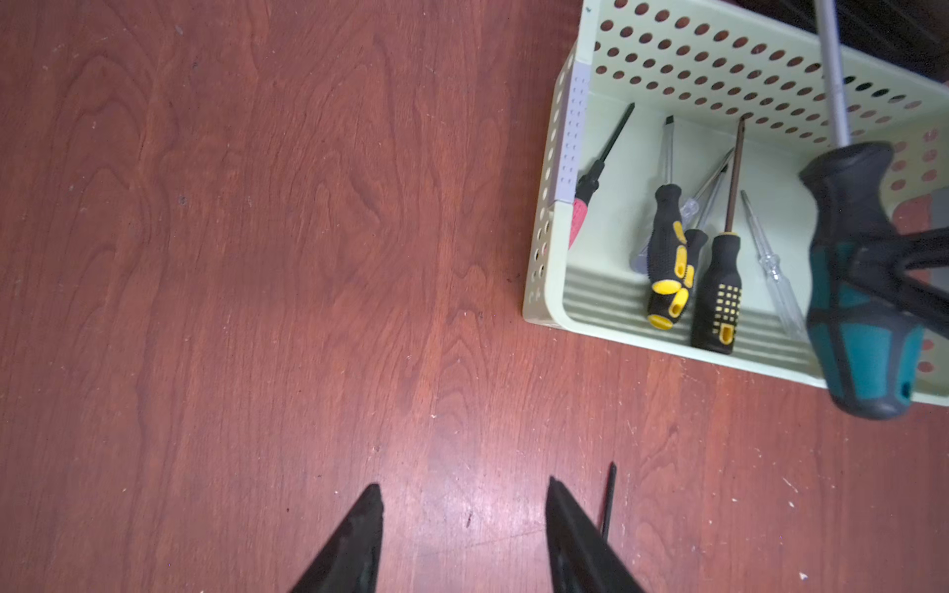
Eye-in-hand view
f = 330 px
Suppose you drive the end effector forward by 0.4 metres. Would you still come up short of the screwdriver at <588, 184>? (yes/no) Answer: no
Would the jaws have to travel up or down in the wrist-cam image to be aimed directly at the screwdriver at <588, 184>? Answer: In the wrist camera frame, the gripper points at the screwdriver at <588, 184> by going up.
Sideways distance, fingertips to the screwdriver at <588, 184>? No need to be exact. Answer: To line the gripper up with the screwdriver at <588, 184>, it needs to move 0.10 metres to the right.
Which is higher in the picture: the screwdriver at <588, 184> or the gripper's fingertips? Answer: The screwdriver at <588, 184> is higher in the picture.
